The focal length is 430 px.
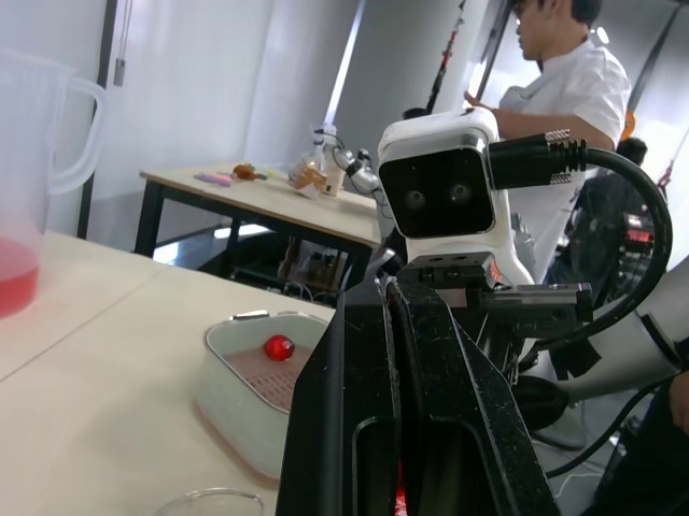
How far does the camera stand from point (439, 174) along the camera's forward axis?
6.17 inches

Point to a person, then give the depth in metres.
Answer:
[560,97], 0.986 metres

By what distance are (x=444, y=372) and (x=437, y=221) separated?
0.11 m

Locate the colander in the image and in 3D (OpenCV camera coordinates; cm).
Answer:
(282, 378), at (-6.1, 11.9, 41.5)

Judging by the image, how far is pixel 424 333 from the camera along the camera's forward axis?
6.9 centimetres

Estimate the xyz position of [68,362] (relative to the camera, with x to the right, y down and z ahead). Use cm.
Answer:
(-26.1, 9.9, 39.5)

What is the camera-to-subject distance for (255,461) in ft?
1.04

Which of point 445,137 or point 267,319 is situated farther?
point 267,319

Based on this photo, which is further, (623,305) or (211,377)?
(211,377)

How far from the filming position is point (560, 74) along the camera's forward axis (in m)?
1.00

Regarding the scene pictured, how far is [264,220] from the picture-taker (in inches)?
49.48

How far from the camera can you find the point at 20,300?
0.45 meters

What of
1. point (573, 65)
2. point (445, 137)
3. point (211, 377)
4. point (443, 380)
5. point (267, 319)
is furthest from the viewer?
point (573, 65)

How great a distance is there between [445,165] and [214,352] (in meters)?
0.26

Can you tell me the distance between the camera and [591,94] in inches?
37.39

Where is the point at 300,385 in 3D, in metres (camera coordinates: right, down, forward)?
(-0.007, 0.020, 0.067)

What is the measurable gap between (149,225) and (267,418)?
3.660ft

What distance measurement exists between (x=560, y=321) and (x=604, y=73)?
1.05m

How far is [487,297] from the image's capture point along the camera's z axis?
16.4cm
